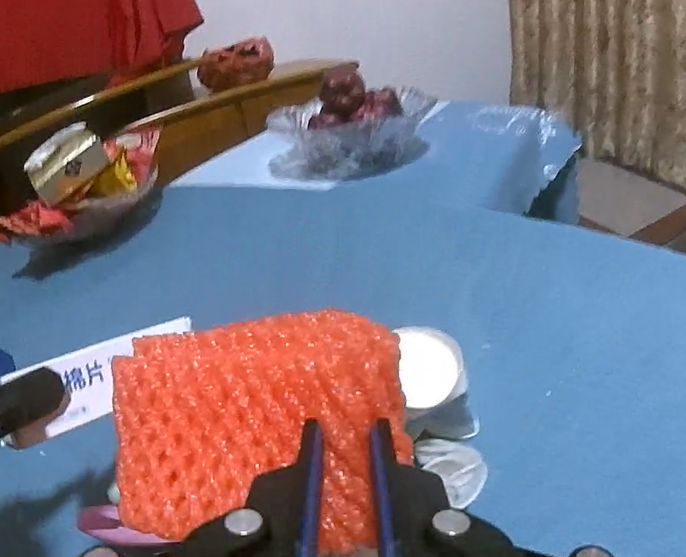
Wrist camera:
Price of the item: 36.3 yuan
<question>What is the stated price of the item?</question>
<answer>36.3 yuan</answer>
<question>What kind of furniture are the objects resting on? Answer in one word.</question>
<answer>Table</answer>
<question>When you look at this photo, can you tell me which of the two, the surface at (544, 510) or the surface at (157, 14), is positioned farther away from the camera that took it?</question>
<answer>The surface at (157, 14)</answer>
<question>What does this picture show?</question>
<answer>A gripper's dark fingers are in front of an orange foam mesh on a blue-covered table, with bowls of items and a patterned curtain in the background.</answer>
